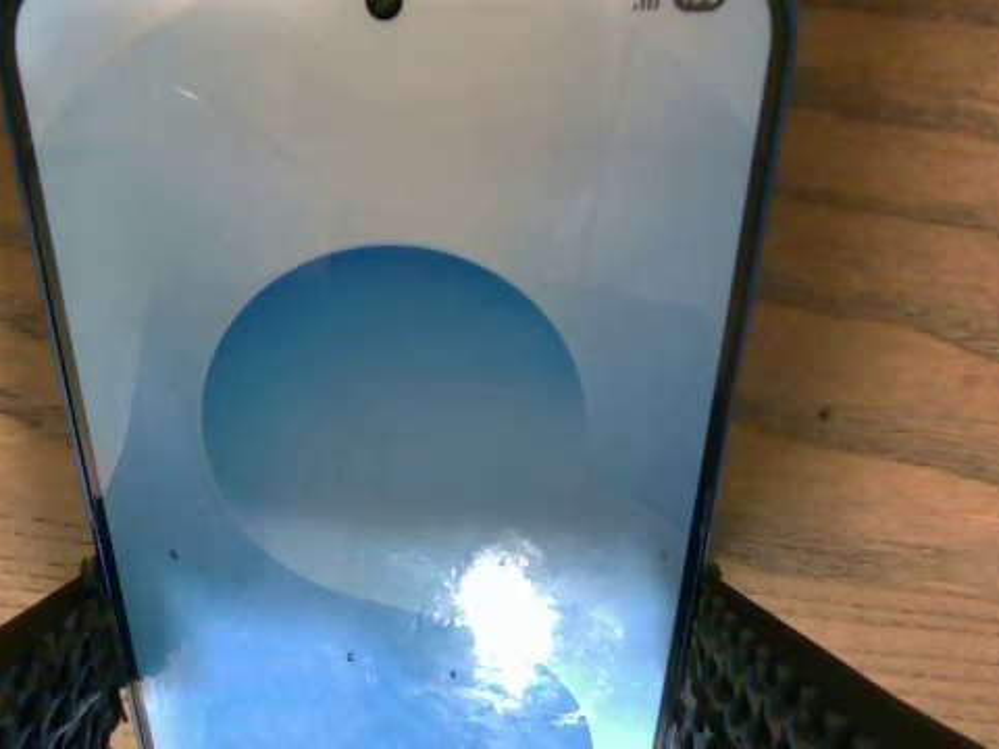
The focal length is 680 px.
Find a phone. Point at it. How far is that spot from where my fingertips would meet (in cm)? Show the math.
Where the fingertips would meet: pixel (396, 614), depth ≈ 9.5 cm
Phone: pixel (400, 209), depth ≈ 6.7 cm
Ahead = object depth − fingertip depth = 6.7 − 9.5 = -2.8 cm
Right of the fingertips ≈ 0.1 cm
Down from the fingertips ≈ -5.0 cm
Total distance = √(ahead² + right² + down²) = √((-2.8)² + 0.1² + (-5.0)²) = 5.7 cm
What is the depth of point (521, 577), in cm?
8.2
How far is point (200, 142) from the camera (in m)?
0.07
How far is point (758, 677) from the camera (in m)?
0.07
